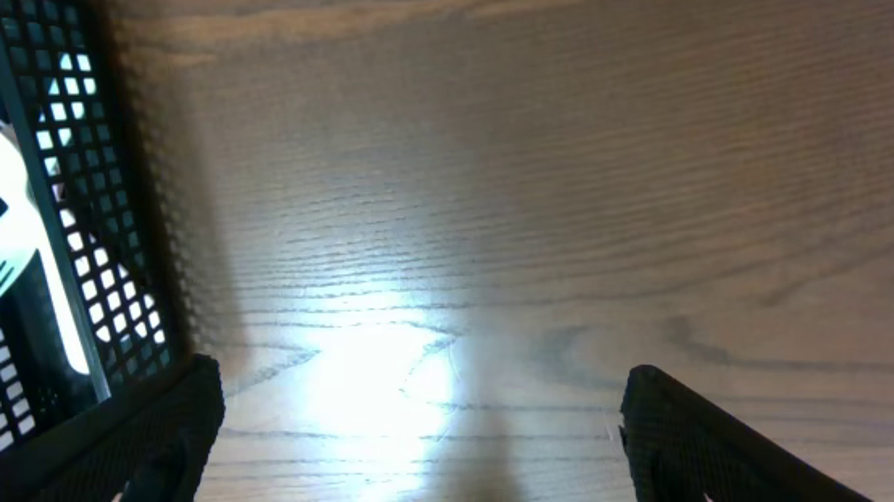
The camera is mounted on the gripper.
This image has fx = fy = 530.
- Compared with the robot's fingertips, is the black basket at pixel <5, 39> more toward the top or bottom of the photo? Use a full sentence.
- The black basket at pixel <5, 39> is closer to the top edge than the robot's fingertips.
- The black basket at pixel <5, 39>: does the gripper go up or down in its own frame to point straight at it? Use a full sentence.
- In gripper coordinates, pointing straight at the black basket at pixel <5, 39> requires the gripper to move up.
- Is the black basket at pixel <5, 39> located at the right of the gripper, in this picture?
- Nope.
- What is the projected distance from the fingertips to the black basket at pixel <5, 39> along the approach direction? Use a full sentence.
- Counting only the direction the gripper points, the black basket at pixel <5, 39> is ahead of the jaw tips by 0.15 m.
